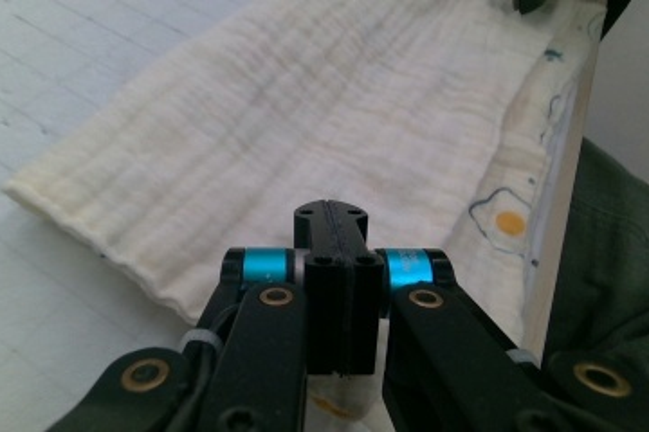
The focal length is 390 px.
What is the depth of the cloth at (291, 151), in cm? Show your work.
Physical span ≈ 19.8 cm
Edges: (74, 131), (572, 177)
Span in the image = √((572 - 74)² + (177 - 131)²) = 500 px
Distance = focal length · physical span / span in the image = 390 · 19.8 / 500 = 15.4 cm
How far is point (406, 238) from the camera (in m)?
0.126
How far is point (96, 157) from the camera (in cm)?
11.8
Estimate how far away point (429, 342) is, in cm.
6.1
